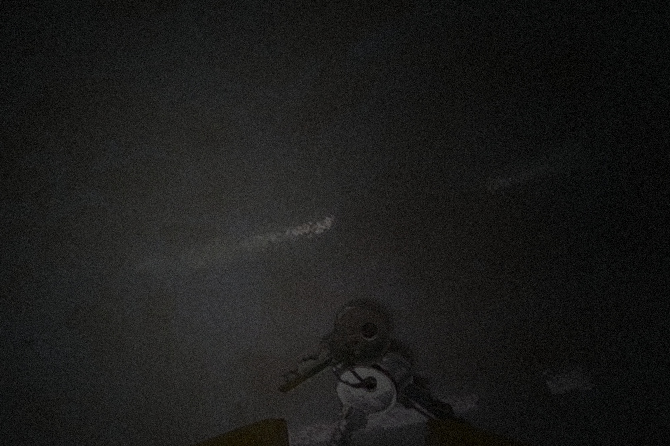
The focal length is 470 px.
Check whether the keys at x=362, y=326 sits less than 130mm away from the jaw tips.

yes

